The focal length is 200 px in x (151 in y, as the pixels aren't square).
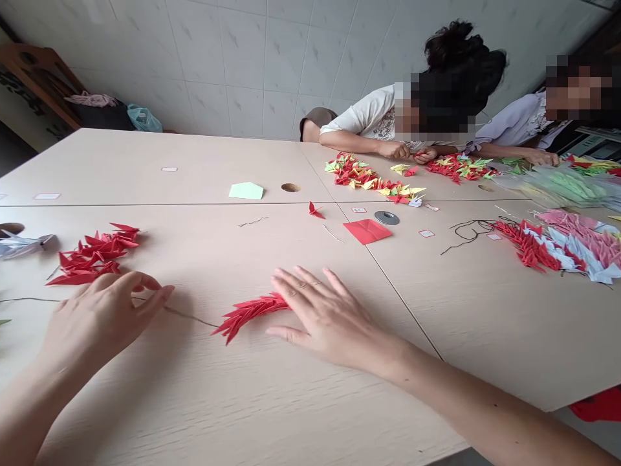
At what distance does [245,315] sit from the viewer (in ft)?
0.812

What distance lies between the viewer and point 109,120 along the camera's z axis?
3.708 ft

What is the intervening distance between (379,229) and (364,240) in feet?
0.203

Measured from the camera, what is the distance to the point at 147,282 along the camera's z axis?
0.826 feet

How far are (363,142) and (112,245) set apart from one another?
0.876m

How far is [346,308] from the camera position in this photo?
235 millimetres

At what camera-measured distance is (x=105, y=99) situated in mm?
1022

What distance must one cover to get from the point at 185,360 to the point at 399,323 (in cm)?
28.7

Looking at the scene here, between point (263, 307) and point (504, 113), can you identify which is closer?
point (263, 307)

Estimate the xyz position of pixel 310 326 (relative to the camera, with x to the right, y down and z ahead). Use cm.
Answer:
(-0.1, 13.2, 21.8)

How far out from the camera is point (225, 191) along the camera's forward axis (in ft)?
1.579

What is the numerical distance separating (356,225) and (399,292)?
19.8cm

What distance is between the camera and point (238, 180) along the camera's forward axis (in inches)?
20.72

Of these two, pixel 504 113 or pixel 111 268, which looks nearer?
pixel 111 268

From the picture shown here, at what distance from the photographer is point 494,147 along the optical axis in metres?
1.094

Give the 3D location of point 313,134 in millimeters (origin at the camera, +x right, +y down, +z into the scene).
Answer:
(11, -577, 907)

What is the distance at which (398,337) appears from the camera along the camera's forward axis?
219mm

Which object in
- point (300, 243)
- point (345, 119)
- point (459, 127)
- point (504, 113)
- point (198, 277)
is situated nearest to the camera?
point (198, 277)

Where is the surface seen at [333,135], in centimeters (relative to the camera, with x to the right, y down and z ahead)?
(8.9, -51.6, 82.5)

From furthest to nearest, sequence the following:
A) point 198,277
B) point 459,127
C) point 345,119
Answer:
point 345,119, point 459,127, point 198,277

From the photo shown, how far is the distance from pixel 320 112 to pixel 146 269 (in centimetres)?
97.7

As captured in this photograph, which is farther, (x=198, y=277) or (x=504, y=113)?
(x=504, y=113)

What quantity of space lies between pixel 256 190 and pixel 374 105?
0.658 meters
